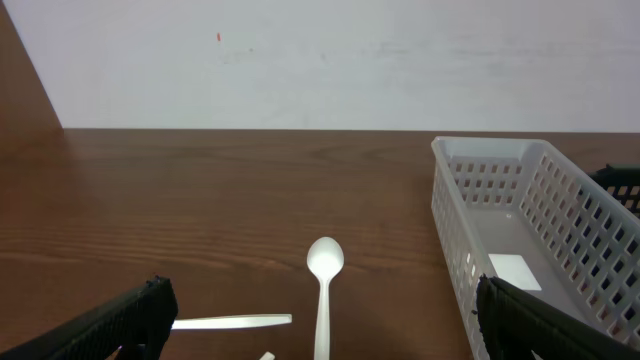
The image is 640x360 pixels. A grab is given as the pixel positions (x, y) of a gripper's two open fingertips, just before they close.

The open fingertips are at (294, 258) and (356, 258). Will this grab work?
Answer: Yes

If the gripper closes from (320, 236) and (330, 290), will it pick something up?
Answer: No

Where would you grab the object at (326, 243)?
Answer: [[297, 260], [353, 260]]

